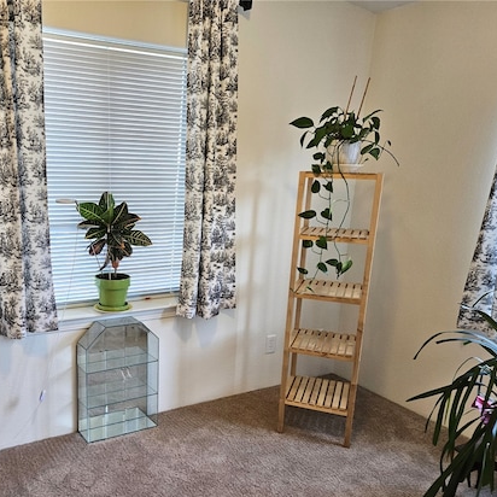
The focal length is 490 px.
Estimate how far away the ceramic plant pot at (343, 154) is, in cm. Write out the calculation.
Edge pixels: (325, 159), (362, 159)
Physical size ≈ 18.2 cm
Size in the image = 362 − 325 = 37 px
Depth = focal length × physical size ÷ size in the image = 490 × 18.2 ÷ 37 = 241.0 cm
